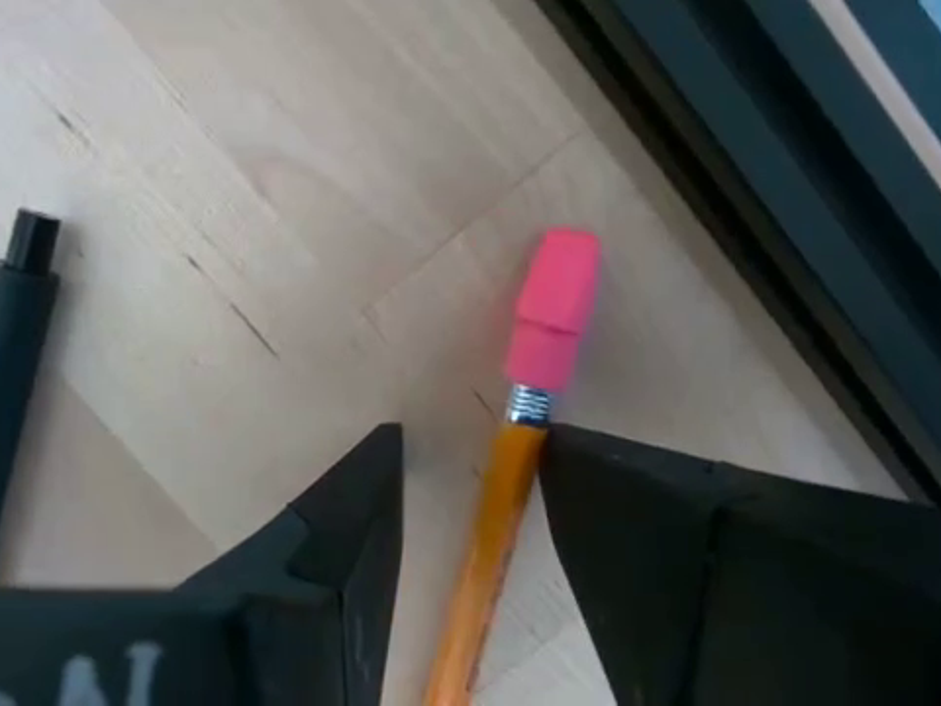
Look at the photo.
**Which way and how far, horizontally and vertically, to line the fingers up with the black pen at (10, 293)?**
left 7.4 centimeters / up 2.9 centimeters

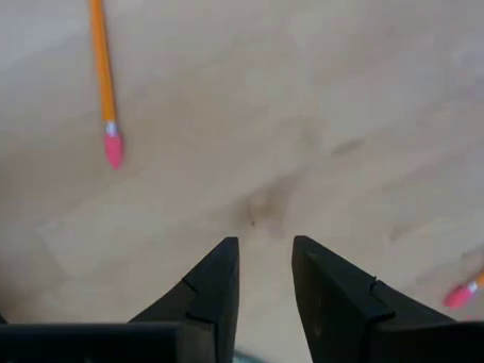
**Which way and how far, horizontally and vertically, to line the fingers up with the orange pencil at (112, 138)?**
left 8.8 centimeters / up 1.4 centimeters

